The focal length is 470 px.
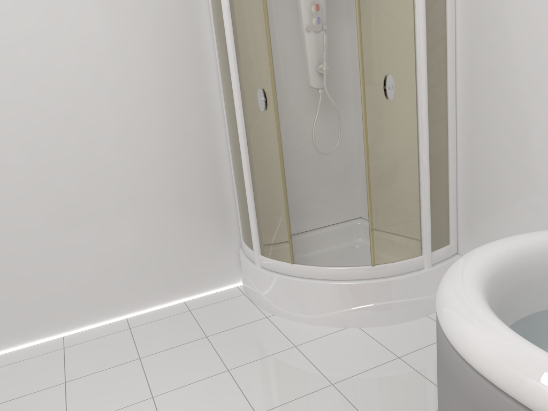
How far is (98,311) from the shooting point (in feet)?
8.60

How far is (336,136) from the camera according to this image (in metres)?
3.00

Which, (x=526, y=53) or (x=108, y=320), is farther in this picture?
(x=108, y=320)

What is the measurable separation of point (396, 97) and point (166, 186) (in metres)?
1.32

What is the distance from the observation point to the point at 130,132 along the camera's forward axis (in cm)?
250

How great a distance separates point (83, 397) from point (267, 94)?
61.0 inches

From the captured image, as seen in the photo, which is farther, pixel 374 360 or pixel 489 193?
pixel 489 193

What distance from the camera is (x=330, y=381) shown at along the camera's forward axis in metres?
1.94

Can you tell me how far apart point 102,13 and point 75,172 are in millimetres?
803

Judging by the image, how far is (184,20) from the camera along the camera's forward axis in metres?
2.50

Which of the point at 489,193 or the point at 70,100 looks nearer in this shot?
the point at 489,193

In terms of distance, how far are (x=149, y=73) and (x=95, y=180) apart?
24.8 inches

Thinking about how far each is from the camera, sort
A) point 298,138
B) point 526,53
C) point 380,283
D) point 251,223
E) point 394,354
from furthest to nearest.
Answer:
point 298,138 > point 251,223 > point 380,283 > point 394,354 > point 526,53

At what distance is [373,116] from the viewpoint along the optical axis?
6.79ft

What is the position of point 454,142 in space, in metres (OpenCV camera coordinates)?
(0.86, -0.30, 2.28)

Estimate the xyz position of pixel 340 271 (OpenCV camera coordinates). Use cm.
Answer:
(32, 32, 227)

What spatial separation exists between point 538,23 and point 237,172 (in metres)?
1.54

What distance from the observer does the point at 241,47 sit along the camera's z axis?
87.5 inches

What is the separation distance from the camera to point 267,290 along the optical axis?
2528 millimetres

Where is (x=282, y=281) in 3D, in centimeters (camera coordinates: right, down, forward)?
(5, 39, 242)

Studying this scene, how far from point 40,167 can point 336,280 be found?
1566 millimetres

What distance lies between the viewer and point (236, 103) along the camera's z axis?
233 centimetres

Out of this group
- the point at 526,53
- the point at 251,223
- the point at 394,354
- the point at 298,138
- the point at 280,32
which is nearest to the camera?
the point at 526,53
